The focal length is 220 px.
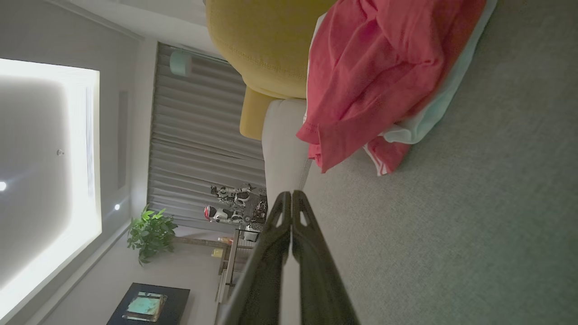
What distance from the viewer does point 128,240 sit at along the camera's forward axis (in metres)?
3.291

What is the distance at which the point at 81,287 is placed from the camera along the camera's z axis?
2.595 metres

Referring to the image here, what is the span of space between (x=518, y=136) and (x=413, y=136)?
0.185 feet

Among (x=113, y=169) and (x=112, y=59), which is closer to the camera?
(x=112, y=59)

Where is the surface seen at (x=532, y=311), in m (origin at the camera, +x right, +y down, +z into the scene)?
(0.113, 0.061, 0.096)

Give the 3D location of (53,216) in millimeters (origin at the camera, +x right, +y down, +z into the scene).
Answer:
(-2553, 386, 2302)

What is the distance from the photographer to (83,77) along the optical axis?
2.263 m

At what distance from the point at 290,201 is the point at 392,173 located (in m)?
0.136

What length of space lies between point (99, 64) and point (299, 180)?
10.495 ft

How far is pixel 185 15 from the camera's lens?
1.546 m

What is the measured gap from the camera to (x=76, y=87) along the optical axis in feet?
7.243

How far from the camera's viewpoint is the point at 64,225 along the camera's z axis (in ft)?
8.112

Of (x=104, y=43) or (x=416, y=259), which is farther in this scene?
(x=104, y=43)

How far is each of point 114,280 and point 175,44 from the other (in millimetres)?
3306

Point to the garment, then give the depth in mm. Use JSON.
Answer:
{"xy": [379, 76], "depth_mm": 162}

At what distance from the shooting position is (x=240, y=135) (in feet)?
12.699

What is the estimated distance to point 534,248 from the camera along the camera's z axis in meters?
0.099

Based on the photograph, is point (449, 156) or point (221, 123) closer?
point (449, 156)
